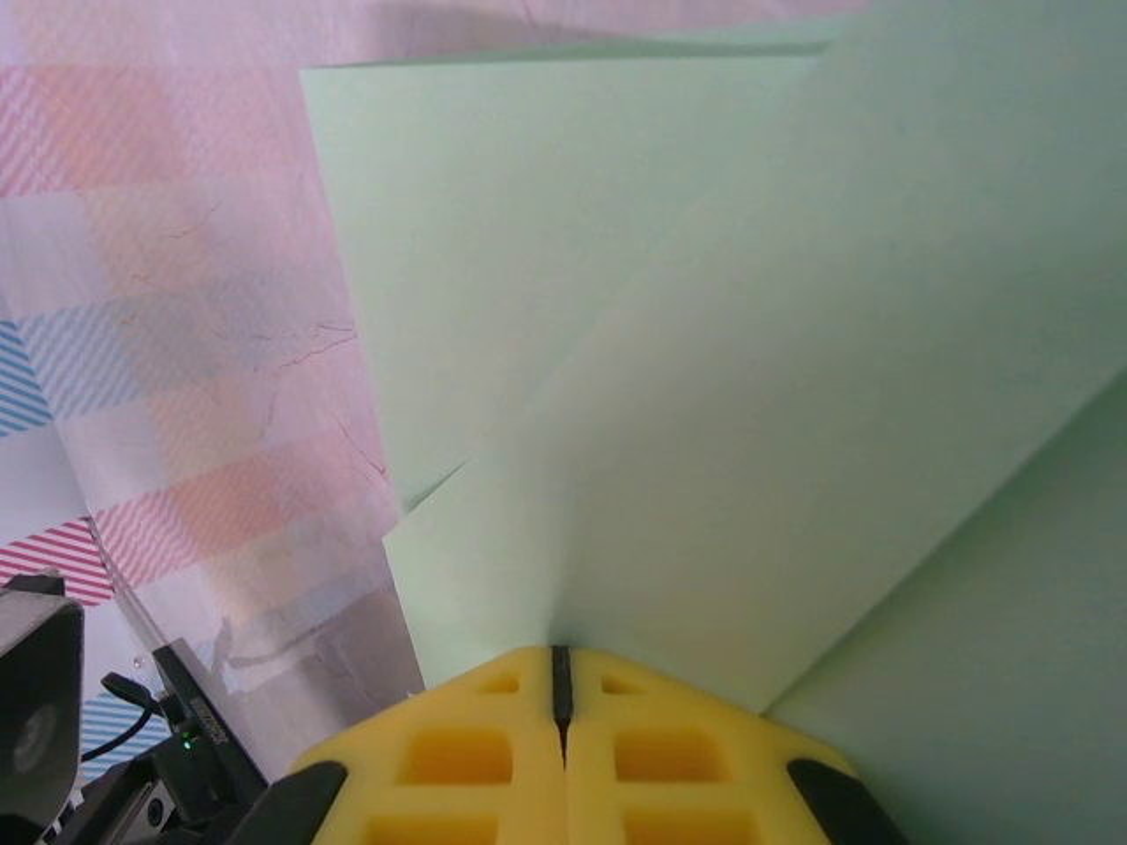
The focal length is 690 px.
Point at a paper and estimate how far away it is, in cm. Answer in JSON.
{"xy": [870, 324], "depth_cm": 4.8}
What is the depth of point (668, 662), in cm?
7.7
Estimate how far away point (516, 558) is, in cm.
9.0
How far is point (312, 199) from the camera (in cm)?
10.5
